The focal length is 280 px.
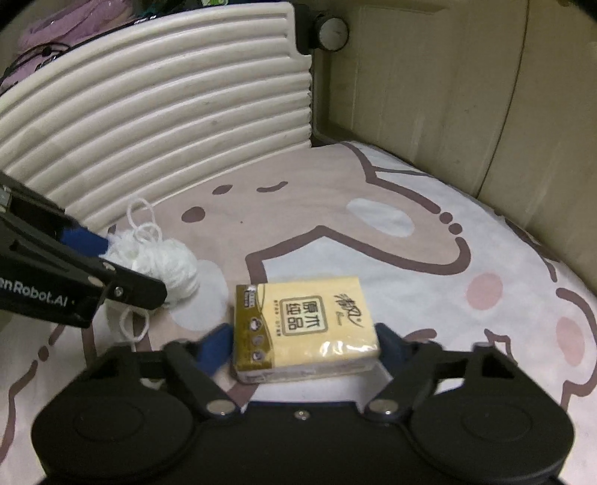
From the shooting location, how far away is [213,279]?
19.2 centimetres

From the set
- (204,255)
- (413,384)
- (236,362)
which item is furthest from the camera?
(204,255)

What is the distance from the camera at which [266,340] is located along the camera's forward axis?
132 mm

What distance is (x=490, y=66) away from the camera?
175mm

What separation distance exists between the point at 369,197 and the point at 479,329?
160 mm

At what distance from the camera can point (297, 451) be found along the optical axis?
4.4cm

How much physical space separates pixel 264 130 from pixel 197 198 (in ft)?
0.39

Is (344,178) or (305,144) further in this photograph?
(305,144)

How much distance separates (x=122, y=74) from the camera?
169mm

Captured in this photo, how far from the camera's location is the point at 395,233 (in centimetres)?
22.8

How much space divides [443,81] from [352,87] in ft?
0.46

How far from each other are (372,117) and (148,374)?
372 mm

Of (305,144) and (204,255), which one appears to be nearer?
(204,255)

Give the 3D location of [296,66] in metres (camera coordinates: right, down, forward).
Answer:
(-0.010, -0.227, 0.273)

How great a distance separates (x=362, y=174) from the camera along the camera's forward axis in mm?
293

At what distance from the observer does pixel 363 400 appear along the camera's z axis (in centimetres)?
13.5

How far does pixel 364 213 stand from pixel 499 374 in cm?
19.9

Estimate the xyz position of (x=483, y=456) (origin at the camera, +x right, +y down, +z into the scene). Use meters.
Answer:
(0.034, 0.038, 0.034)

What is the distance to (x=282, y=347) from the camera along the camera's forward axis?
13.0cm

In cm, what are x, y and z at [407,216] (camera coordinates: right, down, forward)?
(9.5, -3.9, 24.5)

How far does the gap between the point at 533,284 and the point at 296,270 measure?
0.701 ft

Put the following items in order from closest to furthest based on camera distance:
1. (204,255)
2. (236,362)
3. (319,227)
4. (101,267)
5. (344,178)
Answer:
1. (101,267)
2. (236,362)
3. (204,255)
4. (319,227)
5. (344,178)
